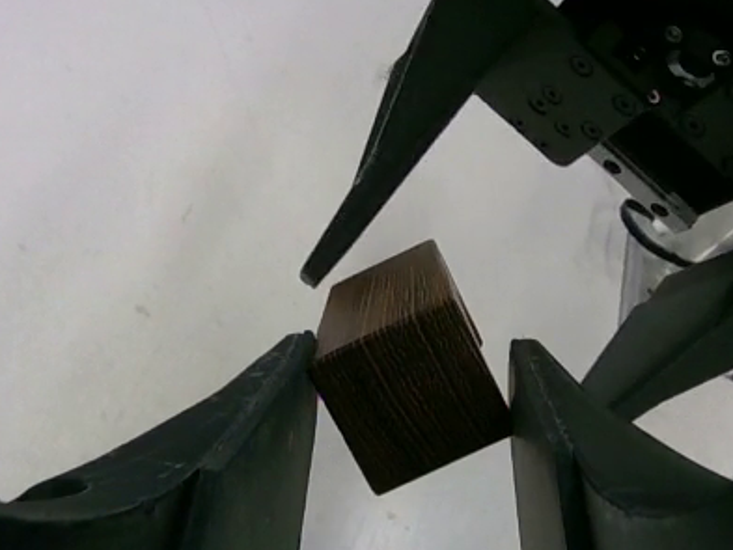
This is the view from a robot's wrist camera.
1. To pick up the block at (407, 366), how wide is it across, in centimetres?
3.4
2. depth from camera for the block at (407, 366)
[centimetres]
14.7
